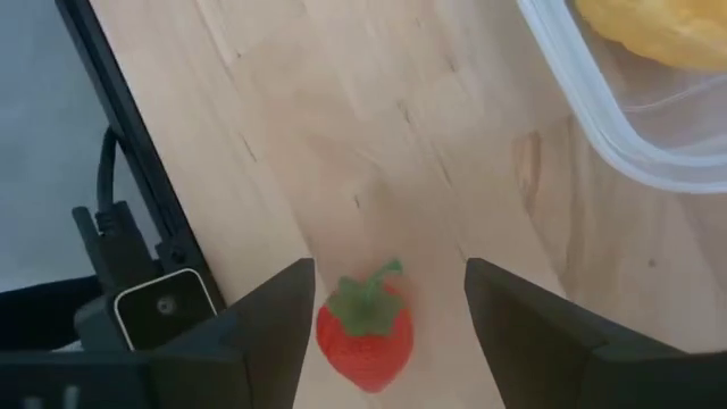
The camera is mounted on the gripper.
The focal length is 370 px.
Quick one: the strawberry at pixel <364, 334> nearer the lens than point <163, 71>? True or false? true
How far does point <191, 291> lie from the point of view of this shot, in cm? 16.2 cm
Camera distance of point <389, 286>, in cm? 15.4 cm
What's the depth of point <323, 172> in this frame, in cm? 15.9 cm
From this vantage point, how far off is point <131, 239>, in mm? 163 mm
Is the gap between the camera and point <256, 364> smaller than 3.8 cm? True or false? false
